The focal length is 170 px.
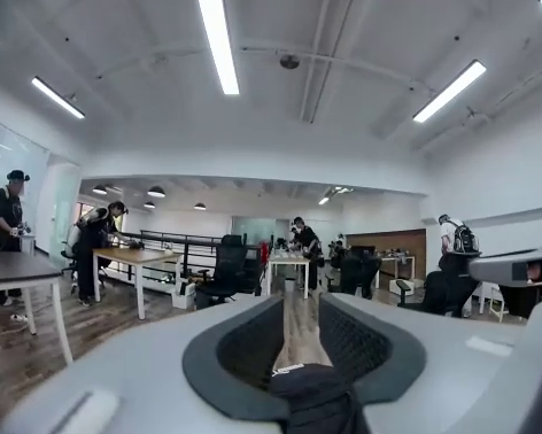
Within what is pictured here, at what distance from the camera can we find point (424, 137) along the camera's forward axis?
8.640 feet

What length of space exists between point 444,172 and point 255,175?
3896mm

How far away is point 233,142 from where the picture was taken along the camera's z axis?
3.126 m

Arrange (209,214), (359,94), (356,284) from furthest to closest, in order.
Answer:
(209,214)
(359,94)
(356,284)

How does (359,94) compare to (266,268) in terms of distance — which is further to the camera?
(266,268)

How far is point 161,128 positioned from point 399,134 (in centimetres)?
510.0

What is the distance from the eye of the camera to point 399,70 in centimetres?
160.8

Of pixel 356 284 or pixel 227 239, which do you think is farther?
pixel 227 239

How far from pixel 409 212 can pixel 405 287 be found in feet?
11.874

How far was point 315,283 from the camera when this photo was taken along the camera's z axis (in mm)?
3593

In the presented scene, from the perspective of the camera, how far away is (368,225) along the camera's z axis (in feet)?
16.327

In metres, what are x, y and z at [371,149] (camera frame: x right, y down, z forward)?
(2.028, -1.398, 3.019)

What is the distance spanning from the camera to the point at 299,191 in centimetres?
521.3

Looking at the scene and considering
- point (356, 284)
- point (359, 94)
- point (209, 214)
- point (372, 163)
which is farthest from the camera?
point (209, 214)

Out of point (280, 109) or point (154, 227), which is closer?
point (280, 109)

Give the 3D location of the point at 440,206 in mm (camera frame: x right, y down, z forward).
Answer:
(3485, -203, 2563)

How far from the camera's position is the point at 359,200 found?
5191 millimetres

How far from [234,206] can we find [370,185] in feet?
12.483

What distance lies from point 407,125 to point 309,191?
323.5 centimetres

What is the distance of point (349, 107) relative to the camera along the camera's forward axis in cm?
266.0

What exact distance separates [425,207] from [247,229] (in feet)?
15.816

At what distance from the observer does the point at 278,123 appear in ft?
10.311

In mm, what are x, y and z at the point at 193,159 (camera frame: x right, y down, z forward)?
(-1478, -1069, 3119)
